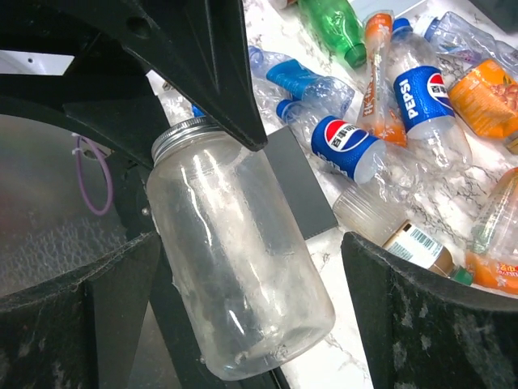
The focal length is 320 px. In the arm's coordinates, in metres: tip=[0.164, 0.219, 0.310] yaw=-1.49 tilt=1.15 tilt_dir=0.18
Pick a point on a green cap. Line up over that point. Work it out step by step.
Green cap: at (354, 57)
Where the gripper would land: (249, 238)
Gap right in the picture ~ 0.081 m
Gap up in the picture ~ 0.288 m
Picture right, in the arm's axes = (cos(yaw), sin(yaw)) = (cos(-1.49), sin(-1.49)) = (0.081, -0.997)
Picture up, in the arm's axes = (-sin(yaw), cos(yaw)) = (0.997, 0.081)
Move = gap right * picture right + gap up * picture up = 0.081 * (0.081, -0.997) + 0.288 * (0.997, 0.081) = (0.294, -0.057) m
Target = tip + move = (0.164, 0.219) + (0.294, -0.057) = (0.458, 0.162) m
Distance to move = sqrt(0.294**2 + (-0.057)**2) = 0.299 m
Lined up already (within 0.02 m)? 0.299 >= 0.02, so no
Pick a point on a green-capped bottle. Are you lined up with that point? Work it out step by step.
Green-capped bottle: at (335, 23)
Where the gripper would land: (249, 238)
Gap right in the picture ~ 0.059 m
Gap up in the picture ~ 0.339 m
Picture right, in the arm's axes = (cos(yaw), sin(yaw)) = (cos(-1.49), sin(-1.49)) = (0.081, -0.997)
Picture up, in the arm's axes = (-sin(yaw), cos(yaw)) = (0.997, 0.081)
Move = gap right * picture right + gap up * picture up = 0.059 * (0.081, -0.997) + 0.339 * (0.997, 0.081) = (0.343, -0.031) m
Target = tip + move = (0.164, 0.219) + (0.343, -0.031) = (0.507, 0.188) m
Distance to move = sqrt(0.343**2 + (-0.031)**2) = 0.344 m
Lined up (within 0.02 m)? 0.344 >= 0.02, so no
